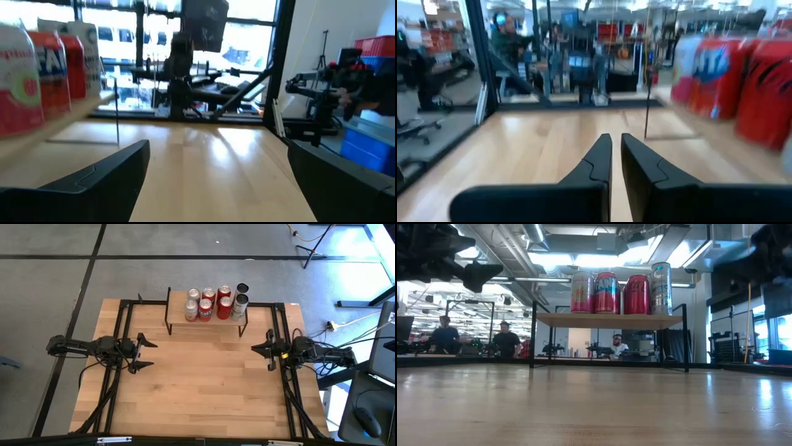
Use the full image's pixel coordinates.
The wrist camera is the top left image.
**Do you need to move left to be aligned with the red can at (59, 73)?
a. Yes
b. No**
a. Yes

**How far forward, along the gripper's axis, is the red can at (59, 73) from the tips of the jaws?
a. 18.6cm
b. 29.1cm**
a. 18.6cm

